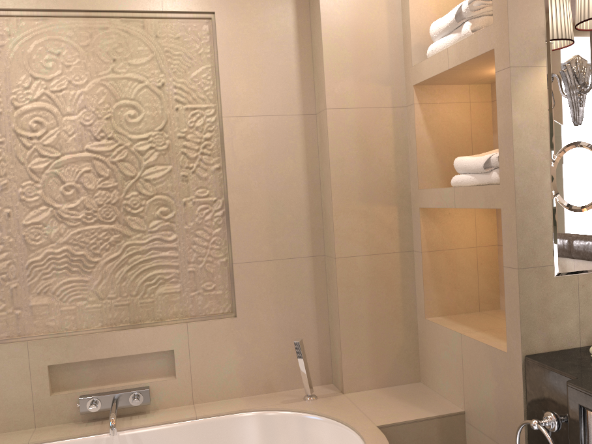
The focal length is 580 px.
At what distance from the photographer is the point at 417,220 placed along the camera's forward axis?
253 cm

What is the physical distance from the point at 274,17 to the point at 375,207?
3.11 ft

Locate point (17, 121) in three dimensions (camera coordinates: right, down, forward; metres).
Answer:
(-1.12, -0.40, 2.34)

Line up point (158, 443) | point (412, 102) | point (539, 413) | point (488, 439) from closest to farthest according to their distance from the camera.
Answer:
point (539, 413) → point (488, 439) → point (158, 443) → point (412, 102)

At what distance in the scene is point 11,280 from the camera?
92.5 inches

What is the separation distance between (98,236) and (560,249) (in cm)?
178

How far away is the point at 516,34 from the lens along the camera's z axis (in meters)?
1.82

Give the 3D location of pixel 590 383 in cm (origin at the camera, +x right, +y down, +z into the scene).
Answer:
(80, 44, 157)

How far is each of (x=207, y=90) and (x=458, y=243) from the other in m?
1.29

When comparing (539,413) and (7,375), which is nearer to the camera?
(539,413)

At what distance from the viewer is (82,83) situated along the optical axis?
239cm

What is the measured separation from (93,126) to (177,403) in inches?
48.4

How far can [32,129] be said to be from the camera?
2.35 m

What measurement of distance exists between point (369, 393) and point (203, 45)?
167cm

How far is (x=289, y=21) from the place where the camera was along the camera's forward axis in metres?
2.57

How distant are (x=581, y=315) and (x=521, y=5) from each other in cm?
102

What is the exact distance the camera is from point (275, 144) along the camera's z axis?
8.44 ft

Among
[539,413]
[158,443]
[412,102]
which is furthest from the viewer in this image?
[412,102]

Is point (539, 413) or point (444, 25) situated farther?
point (444, 25)

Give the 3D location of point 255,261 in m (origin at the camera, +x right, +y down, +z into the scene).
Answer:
(-0.18, 0.17, 2.56)

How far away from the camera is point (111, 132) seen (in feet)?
7.96

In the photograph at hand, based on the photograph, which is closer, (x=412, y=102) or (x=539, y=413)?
(x=539, y=413)

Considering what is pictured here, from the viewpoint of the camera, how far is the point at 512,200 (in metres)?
1.85
